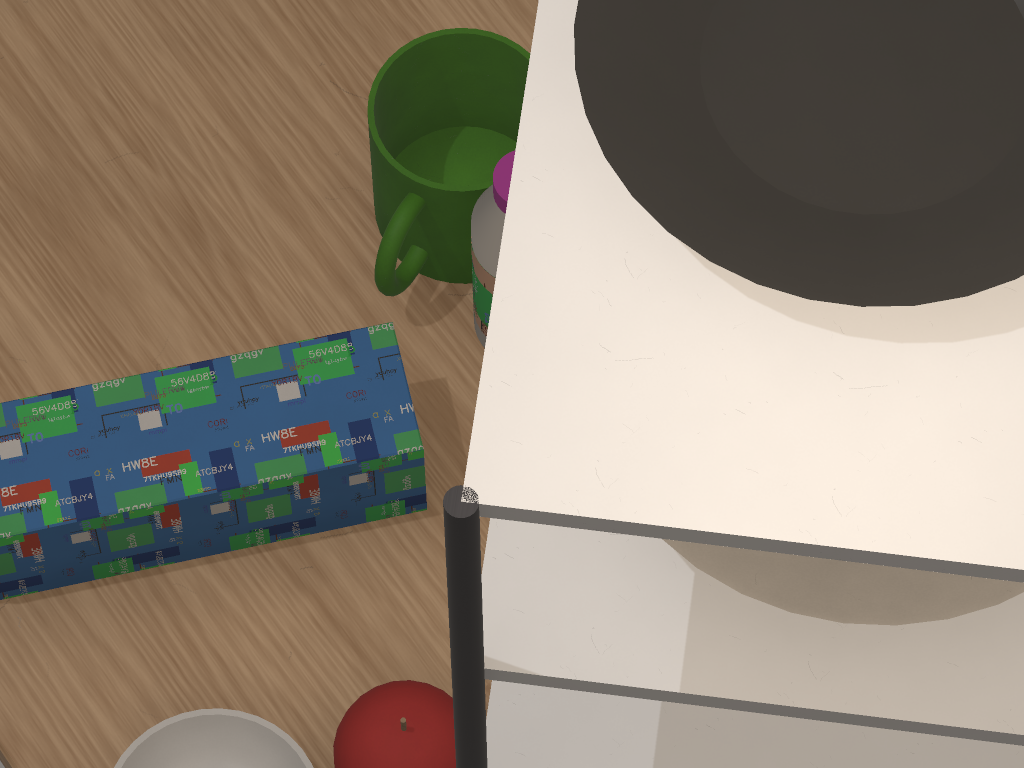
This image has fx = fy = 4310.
greater camera distance (pixel column 888, row 41, the mug seen at column 442, row 139): The mug seen at column 442, row 139
d(pixel column 156, row 230, pixel column 689, row 584): 0.6 m
depth reading for pixel column 159, row 623: 2.0 m
farther from camera (pixel column 238, row 420 vs pixel column 689, row 584): Pixel column 238, row 420
pixel column 142, row 386 distance from viewpoint: 2.0 m
pixel column 781, row 231 distance from viewpoint: 1.4 m
pixel column 156, row 230 distance to camera: 2.1 m
the mug seen at column 442, row 139 ↔ pixel column 142, row 386 distance: 0.2 m
